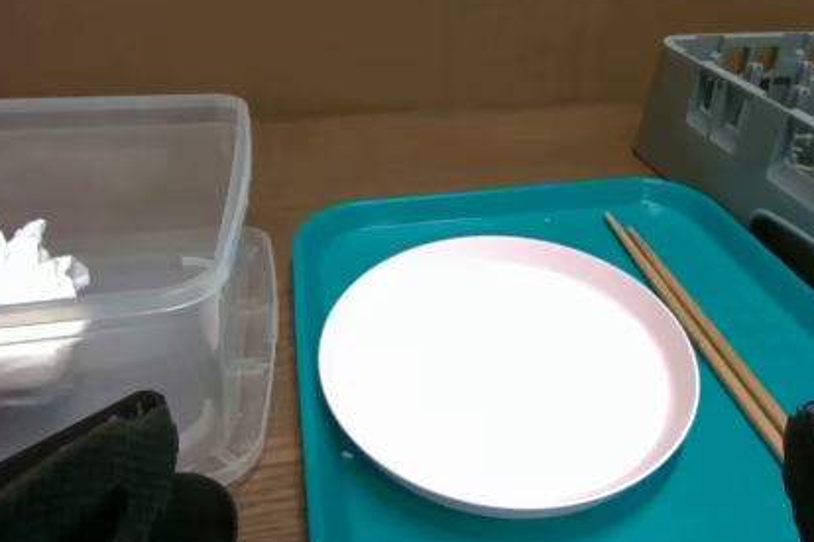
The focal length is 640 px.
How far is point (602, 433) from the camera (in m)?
0.30
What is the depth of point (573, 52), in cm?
64.0
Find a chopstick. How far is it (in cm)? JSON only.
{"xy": [750, 395], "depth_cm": 32.3}
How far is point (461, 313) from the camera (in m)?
0.36
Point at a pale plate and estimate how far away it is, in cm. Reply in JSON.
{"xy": [510, 378], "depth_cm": 32.3}
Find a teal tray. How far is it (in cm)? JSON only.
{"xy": [706, 505], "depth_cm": 27.2}
